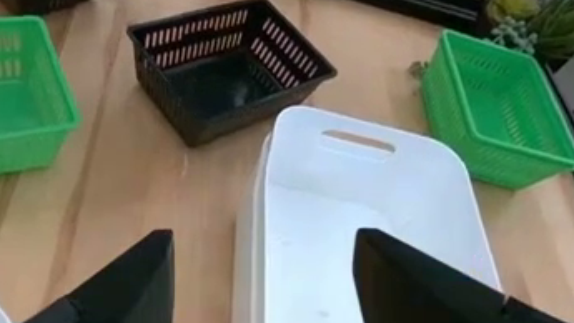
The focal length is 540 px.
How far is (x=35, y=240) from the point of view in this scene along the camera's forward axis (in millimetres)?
334

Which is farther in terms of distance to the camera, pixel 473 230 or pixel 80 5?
pixel 80 5

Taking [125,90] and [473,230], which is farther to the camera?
[125,90]

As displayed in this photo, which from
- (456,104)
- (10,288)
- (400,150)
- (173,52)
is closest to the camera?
(10,288)

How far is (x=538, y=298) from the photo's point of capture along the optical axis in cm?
47.7

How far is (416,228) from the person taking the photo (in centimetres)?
41.1

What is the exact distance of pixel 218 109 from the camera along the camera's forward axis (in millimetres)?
466

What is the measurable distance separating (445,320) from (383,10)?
638 millimetres

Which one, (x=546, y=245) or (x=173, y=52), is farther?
(x=546, y=245)

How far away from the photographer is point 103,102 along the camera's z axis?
0.43 metres

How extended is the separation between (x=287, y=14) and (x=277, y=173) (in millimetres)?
256

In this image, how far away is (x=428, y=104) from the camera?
1.852 feet

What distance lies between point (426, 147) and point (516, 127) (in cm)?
23.8

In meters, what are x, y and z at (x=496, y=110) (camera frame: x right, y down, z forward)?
(0.217, -0.053, 0.602)

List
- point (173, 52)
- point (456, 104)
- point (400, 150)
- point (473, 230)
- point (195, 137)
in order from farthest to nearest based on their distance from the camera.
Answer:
point (456, 104), point (173, 52), point (195, 137), point (400, 150), point (473, 230)

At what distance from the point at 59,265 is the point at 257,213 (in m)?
0.13

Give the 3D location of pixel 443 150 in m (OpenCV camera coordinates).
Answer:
(0.103, -0.007, 0.380)

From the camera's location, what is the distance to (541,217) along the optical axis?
1.782ft

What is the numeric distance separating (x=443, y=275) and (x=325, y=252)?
1.057ft

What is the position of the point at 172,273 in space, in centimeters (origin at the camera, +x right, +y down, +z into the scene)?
(-2.1, 2.0, 9.5)

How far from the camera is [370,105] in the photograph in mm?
551

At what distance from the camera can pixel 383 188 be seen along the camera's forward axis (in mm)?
417

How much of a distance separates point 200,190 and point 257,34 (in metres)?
0.18
